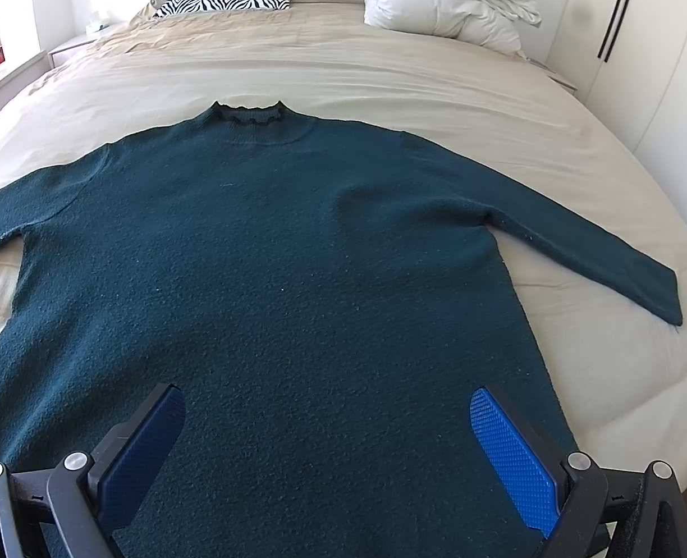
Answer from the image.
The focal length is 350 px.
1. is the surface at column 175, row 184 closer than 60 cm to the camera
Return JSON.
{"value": true}
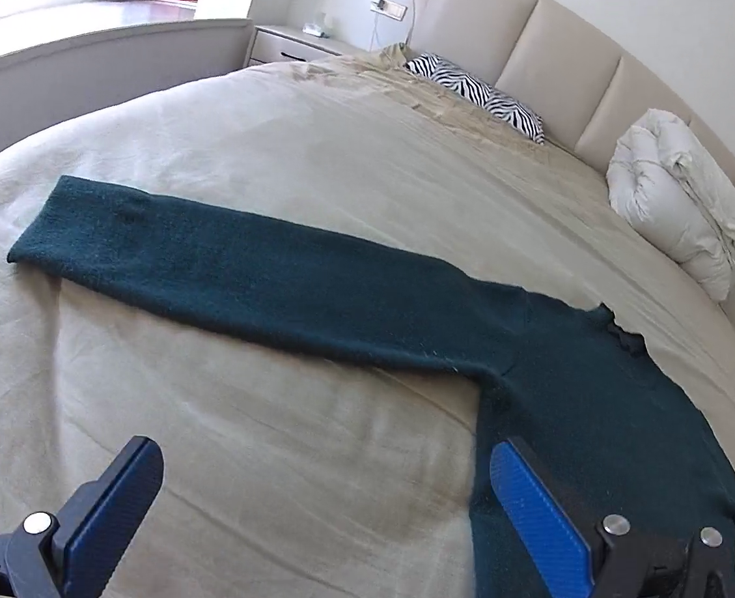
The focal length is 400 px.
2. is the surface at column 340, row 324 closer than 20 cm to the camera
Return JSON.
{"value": false}
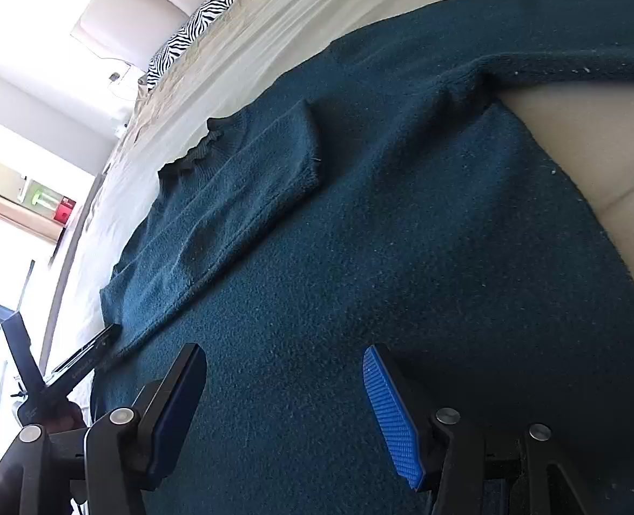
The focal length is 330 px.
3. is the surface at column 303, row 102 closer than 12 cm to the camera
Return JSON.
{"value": false}
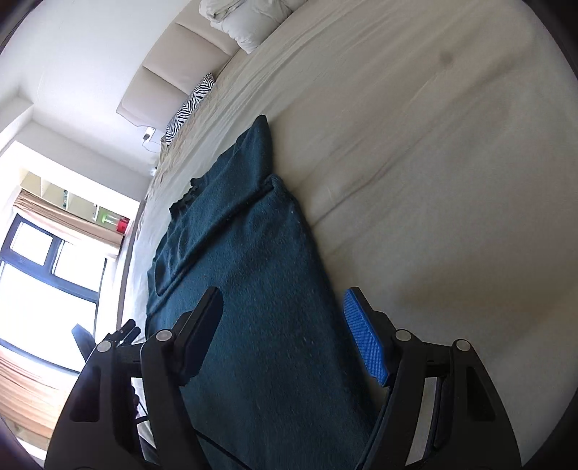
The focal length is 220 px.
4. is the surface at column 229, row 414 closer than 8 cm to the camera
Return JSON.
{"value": false}
